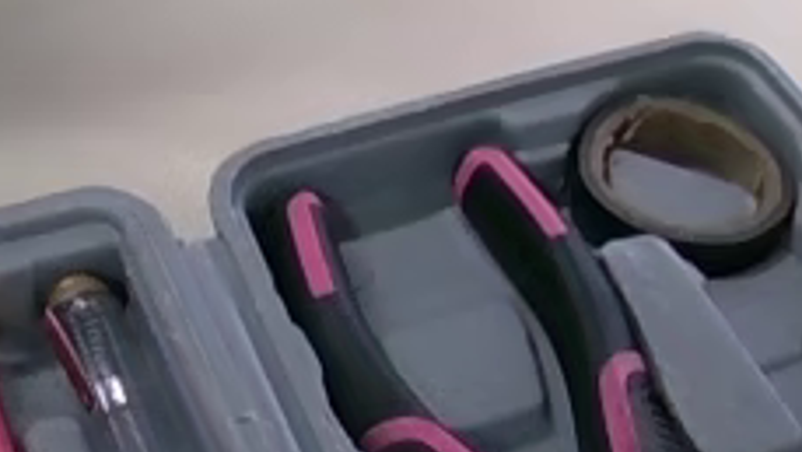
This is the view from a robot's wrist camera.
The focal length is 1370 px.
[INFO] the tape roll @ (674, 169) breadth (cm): 4.5
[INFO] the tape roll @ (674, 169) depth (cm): 27.4
